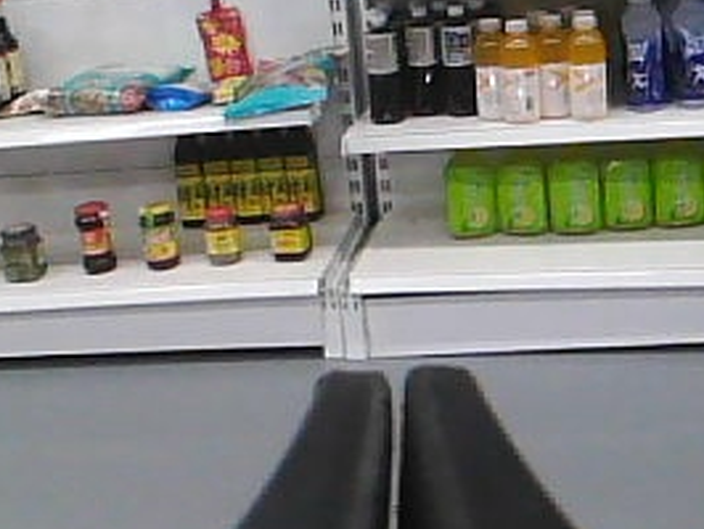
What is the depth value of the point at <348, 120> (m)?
2.58 m.

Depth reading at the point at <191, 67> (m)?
2.67 m.

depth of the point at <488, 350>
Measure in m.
2.35 m.

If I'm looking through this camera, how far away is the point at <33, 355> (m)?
2.56 m.

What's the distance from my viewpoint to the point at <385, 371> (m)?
2.31 m.

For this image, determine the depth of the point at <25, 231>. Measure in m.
2.54 m.

